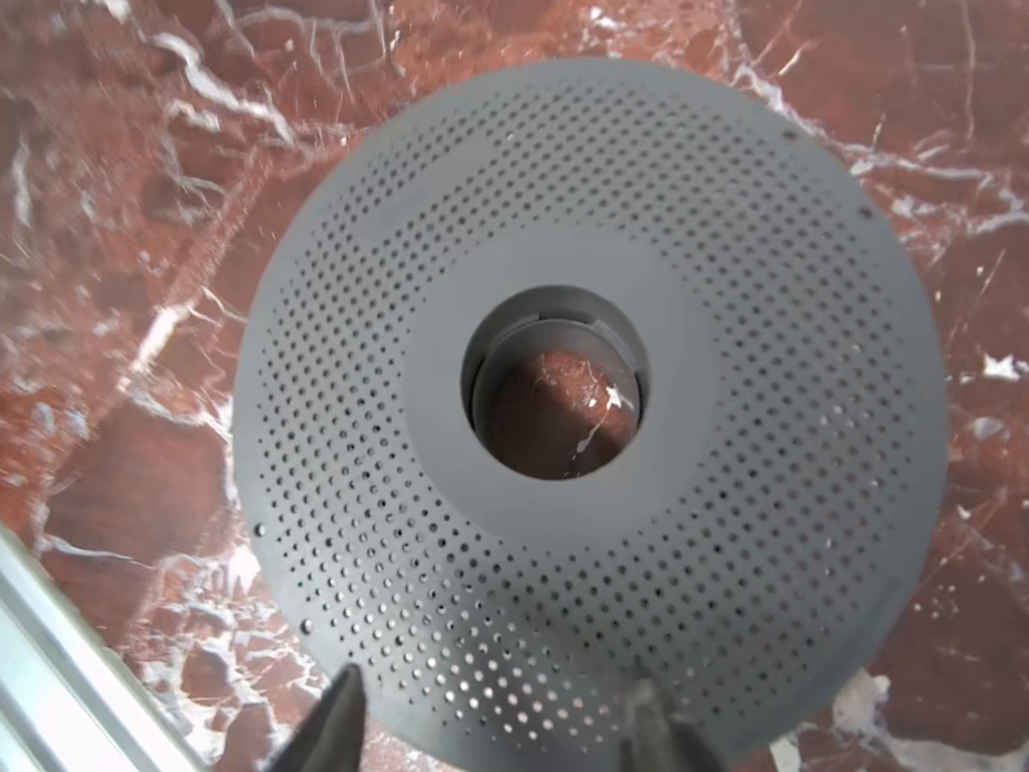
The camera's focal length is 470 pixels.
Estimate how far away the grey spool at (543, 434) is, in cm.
13.1
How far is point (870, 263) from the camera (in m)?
0.130
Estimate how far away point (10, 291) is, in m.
0.256
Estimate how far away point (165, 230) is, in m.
0.248
